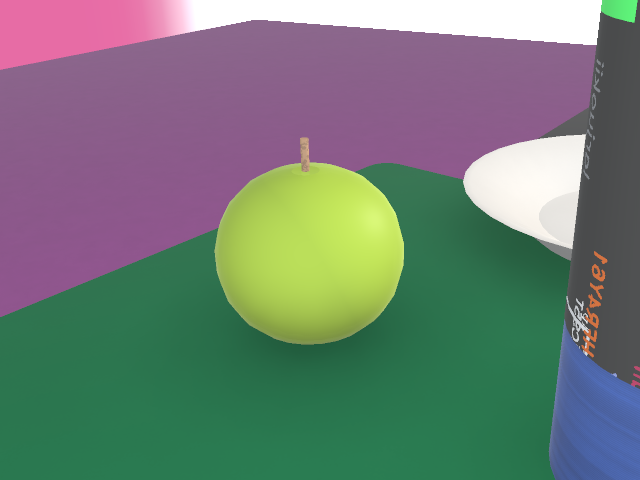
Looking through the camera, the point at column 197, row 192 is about 241 cm away.
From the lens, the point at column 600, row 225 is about 14 cm away.
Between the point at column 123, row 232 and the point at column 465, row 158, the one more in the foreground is the point at column 123, row 232.
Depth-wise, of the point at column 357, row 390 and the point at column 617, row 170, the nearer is the point at column 617, row 170.
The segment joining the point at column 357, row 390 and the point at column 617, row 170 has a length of 11 cm.
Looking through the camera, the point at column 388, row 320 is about 25 cm away.
